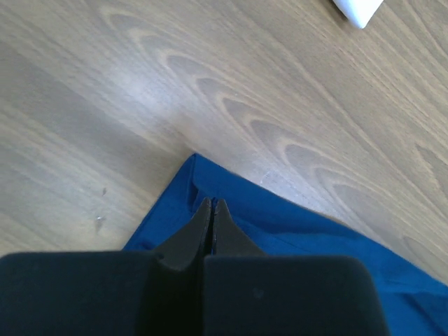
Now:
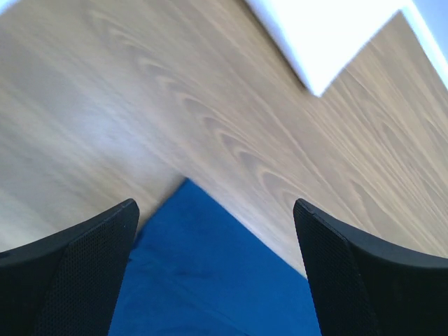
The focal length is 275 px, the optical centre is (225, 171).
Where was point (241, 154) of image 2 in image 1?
[253, 123]
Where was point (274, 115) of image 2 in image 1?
[298, 65]
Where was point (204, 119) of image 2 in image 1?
[199, 81]
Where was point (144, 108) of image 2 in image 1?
[116, 76]
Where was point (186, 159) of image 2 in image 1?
[179, 137]
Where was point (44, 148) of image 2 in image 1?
[1, 141]
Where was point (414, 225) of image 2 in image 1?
out of view
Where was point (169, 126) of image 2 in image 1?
[152, 96]
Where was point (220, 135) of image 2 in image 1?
[223, 101]
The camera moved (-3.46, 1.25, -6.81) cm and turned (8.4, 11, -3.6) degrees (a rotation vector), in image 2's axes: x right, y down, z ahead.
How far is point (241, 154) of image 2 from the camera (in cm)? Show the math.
In image 1: (253, 123)
Lens distortion: small
With the camera's turn undone = (253, 123) rotated by (-8.4, -11, 3.6) degrees = (202, 164)
Disparity in x = 202 - 241 = -39 px
Pixels from centre = 202 - 225 = -23 px
Depth = (focal length * move right - pixels from centre * move ahead) / disparity = (275 * (-3.46) - (-23) * (-6.81)) / (-39) = (-951.5 - 156.63) / (-39) = -1108.13 / (-39) = 28.4 cm
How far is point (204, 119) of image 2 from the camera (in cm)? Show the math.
In image 1: (199, 81)
Lens distortion: small
With the camera's turn undone = (199, 81) rotated by (-8.4, -11, 3.6) degrees = (151, 119)
Disparity in x = 151 - 204 = -53 px
Pixels from centre = 151 - 225 = -74 px
Depth = (focal length * move right - pixels from centre * move ahead) / disparity = (275 * (-3.46) - (-74) * (-6.81)) / (-53) = (-951.5 - 503.94) / (-53) = -1455.44 / (-53) = 27.5 cm
